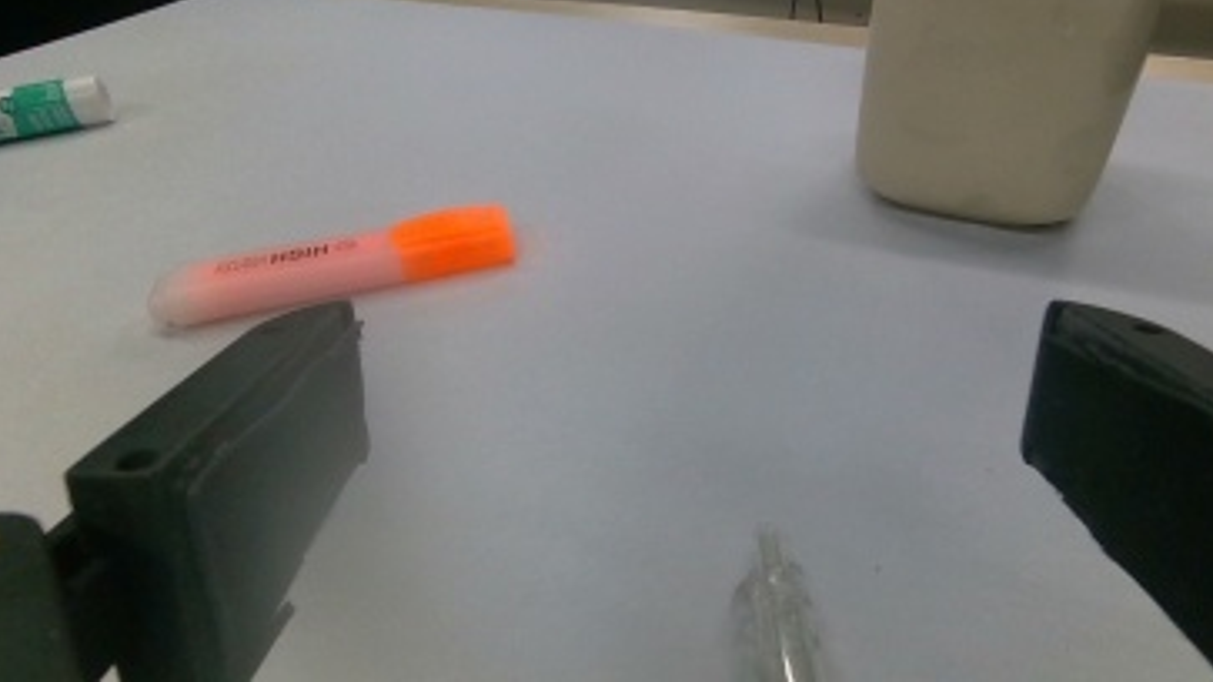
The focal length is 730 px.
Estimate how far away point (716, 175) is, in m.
0.301
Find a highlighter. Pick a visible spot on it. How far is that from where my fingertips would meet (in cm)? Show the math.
Where the fingertips would meet: pixel (684, 322), depth ≈ 11.2 cm
Highlighter: pixel (335, 265), depth ≈ 24.3 cm
Ahead = object depth − fingertip depth = 24.3 − 11.2 = 13.1 cm
Right of the fingertips ≈ -10.6 cm
Down from the fingertips ≈ -1.1 cm
Distance = √(ahead² + right² + down²) = √(13.1² + (-10.6)² + (-1.1)²) = 16.9 cm
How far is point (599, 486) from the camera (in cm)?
17.9
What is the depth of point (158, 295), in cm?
23.6
